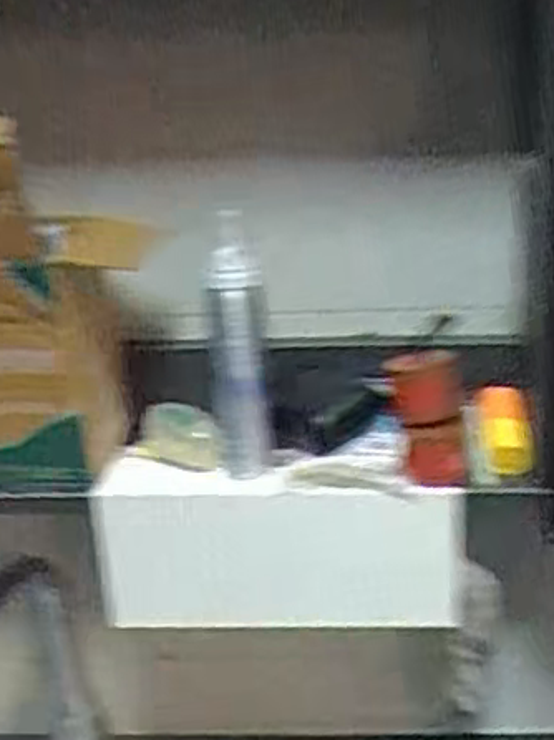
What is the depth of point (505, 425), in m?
0.633
